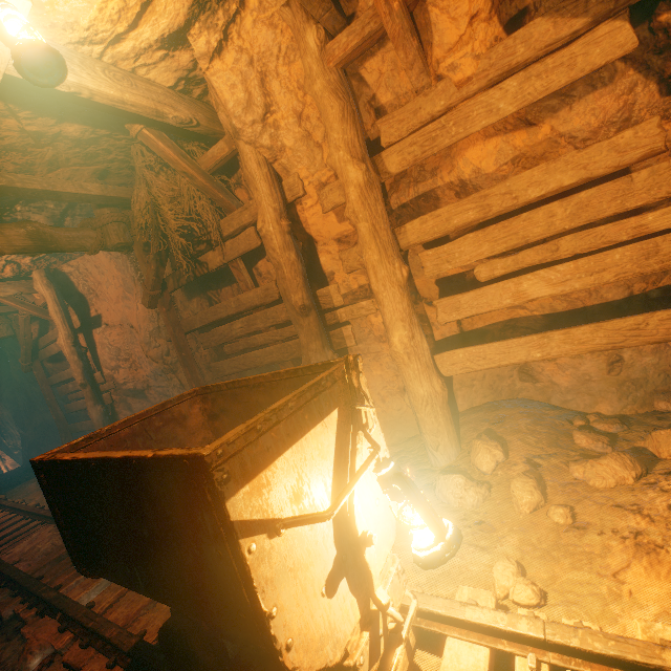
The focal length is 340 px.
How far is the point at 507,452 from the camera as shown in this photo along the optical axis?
3.06 metres

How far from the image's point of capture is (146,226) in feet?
16.7

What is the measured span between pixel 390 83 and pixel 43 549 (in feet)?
20.7

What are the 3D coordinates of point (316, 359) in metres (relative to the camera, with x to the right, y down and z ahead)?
(-0.22, 0.27, 3.84)

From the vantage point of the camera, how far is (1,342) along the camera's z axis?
10422mm

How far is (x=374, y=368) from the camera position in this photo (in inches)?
167

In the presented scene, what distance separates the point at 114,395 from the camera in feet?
24.8

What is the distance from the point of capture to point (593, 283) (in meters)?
2.66

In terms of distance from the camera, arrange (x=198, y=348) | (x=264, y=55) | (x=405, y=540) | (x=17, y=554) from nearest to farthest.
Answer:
(x=405, y=540) < (x=264, y=55) < (x=17, y=554) < (x=198, y=348)

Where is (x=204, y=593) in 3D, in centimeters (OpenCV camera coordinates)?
(-45, 89, 115)

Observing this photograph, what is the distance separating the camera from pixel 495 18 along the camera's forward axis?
2580mm

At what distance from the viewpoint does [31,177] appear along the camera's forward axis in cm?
383

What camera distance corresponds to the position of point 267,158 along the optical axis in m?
3.68

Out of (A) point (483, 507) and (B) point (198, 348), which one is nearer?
(A) point (483, 507)

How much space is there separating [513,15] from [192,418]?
13.0 feet

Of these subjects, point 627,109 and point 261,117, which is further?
point 261,117

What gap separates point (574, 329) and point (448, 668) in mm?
2484

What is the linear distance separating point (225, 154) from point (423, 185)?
228 centimetres

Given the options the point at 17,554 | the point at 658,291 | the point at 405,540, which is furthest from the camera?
the point at 17,554

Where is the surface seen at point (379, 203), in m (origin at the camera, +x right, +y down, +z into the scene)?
(0.40, -1.22, 3.11)

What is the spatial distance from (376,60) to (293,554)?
150 inches

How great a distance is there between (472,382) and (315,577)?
3.21 m

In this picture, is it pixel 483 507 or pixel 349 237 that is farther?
pixel 349 237
